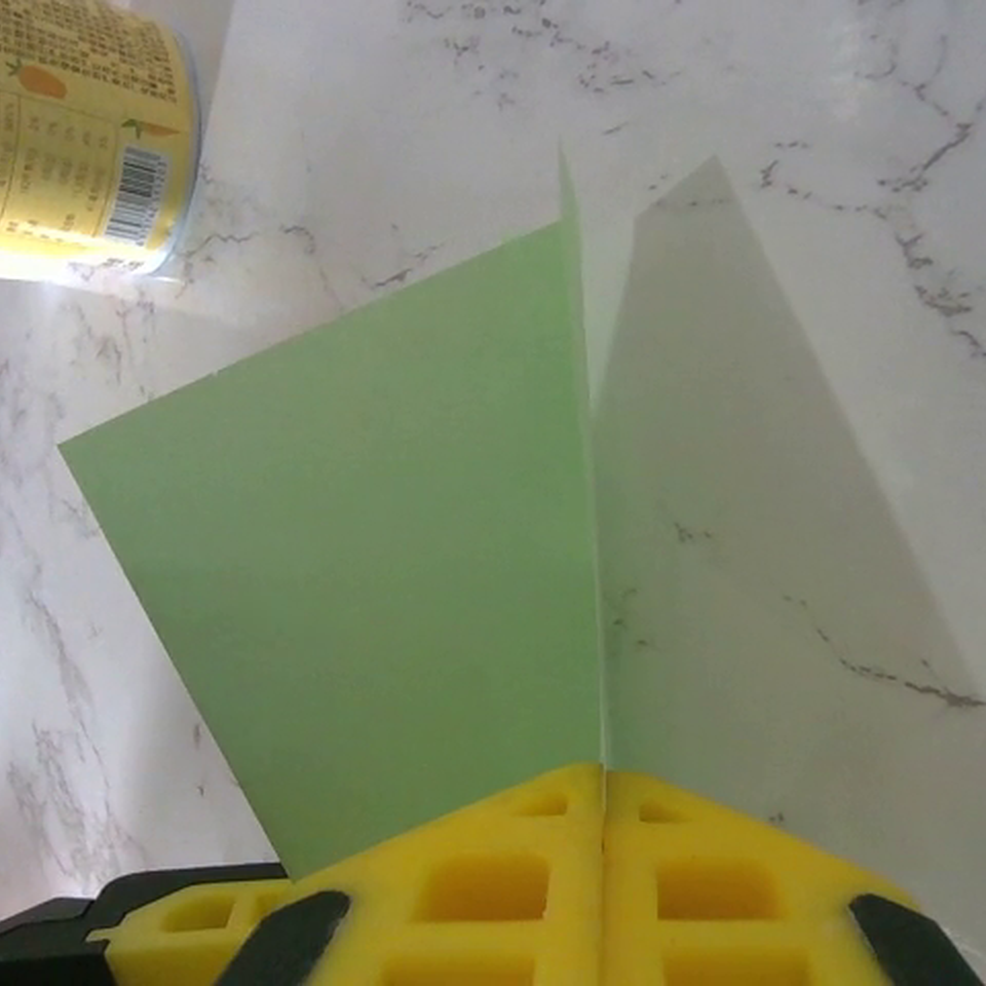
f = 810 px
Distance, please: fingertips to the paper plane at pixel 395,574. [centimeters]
5.0

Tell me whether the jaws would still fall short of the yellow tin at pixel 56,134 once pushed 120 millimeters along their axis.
Yes.

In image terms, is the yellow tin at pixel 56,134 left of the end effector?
Yes.

